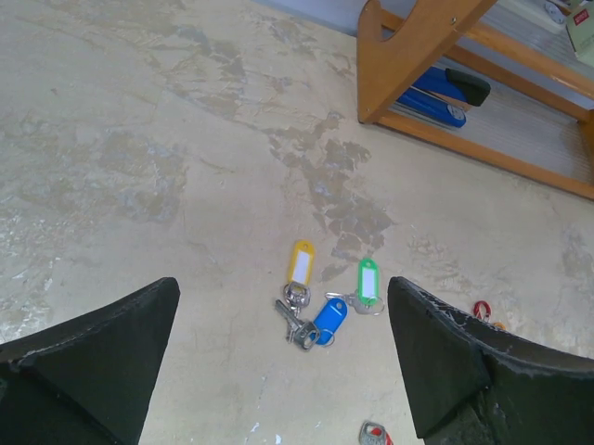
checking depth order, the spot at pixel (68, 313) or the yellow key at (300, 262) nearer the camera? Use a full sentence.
Between the spot at pixel (68, 313) and the yellow key at (300, 262), the one closer to the camera is the spot at pixel (68, 313).
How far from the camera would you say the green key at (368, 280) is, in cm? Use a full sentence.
The green key at (368, 280) is at a depth of 37.0 centimetres.
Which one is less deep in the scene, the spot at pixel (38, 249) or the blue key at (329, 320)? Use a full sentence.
Of the spot at pixel (38, 249) and the blue key at (329, 320), the one in front from the camera's view is the spot at pixel (38, 249).
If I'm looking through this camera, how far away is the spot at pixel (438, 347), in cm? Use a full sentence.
The distance from the camera to the spot at pixel (438, 347) is 9.4 centimetres.
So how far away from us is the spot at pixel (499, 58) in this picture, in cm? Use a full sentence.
Along the camera's viewing axis, the spot at pixel (499, 58) is 56.1 centimetres out.
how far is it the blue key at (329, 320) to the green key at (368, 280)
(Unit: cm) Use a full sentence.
Measured in 3D, the distance from the blue key at (329, 320) to the green key at (368, 280) is 6.3 centimetres.
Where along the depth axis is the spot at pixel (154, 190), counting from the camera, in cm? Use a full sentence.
From the look of it, the spot at pixel (154, 190) is 31.3 centimetres from the camera.
